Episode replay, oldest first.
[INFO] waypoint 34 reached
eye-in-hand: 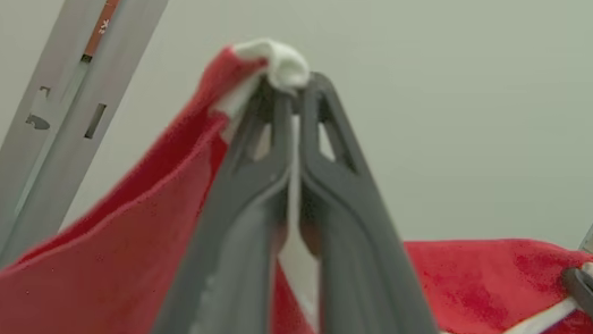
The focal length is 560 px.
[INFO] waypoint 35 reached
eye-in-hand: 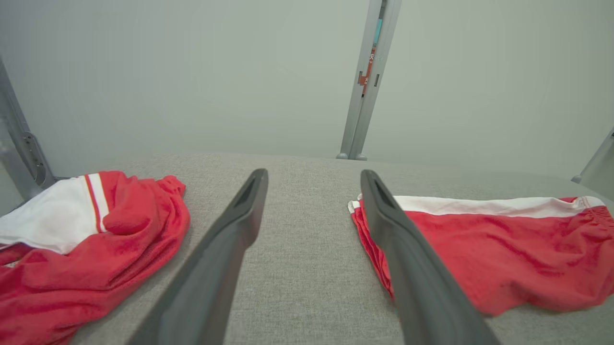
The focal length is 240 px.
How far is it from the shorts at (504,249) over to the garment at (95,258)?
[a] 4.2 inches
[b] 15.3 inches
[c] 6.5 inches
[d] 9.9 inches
b
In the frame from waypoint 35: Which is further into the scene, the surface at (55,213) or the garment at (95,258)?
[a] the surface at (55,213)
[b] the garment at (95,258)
a
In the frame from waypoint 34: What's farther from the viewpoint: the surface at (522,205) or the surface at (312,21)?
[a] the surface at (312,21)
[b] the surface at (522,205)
b
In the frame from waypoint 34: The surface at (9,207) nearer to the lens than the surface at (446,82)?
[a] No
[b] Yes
b
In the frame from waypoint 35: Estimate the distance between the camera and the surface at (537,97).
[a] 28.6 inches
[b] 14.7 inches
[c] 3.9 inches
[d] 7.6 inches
a
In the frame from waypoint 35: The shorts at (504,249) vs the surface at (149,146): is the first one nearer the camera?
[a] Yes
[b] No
a
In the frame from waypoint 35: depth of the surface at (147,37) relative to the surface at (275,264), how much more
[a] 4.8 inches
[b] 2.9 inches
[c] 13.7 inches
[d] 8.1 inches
c
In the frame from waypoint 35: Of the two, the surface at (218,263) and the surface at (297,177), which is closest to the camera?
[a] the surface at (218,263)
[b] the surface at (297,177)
a
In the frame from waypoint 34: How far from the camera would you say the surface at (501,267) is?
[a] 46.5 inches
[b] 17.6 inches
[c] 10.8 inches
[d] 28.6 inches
c
